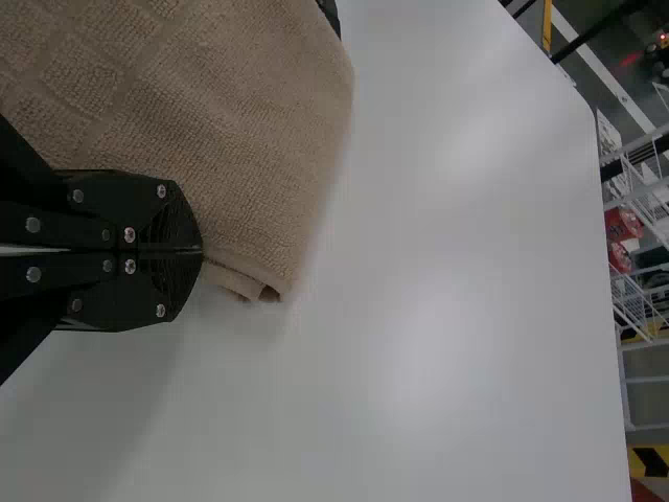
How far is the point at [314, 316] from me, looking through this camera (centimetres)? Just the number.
24.7
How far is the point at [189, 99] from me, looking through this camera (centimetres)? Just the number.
19.9
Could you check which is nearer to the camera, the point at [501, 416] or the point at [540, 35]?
point at [501, 416]
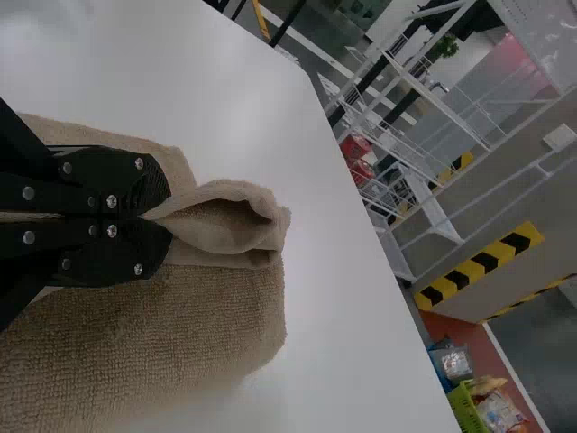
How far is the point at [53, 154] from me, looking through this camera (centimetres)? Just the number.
11.9
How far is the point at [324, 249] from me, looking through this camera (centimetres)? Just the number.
43.5
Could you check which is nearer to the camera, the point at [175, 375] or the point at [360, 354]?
point at [175, 375]
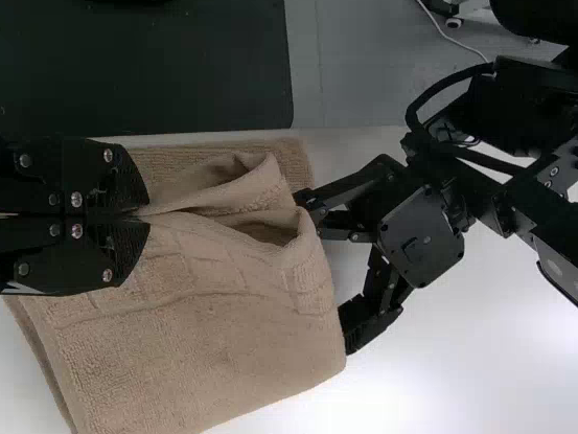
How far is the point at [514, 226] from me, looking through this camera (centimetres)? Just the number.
25.0
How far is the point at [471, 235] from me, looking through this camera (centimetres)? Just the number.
42.6
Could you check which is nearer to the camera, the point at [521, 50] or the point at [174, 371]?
point at [174, 371]
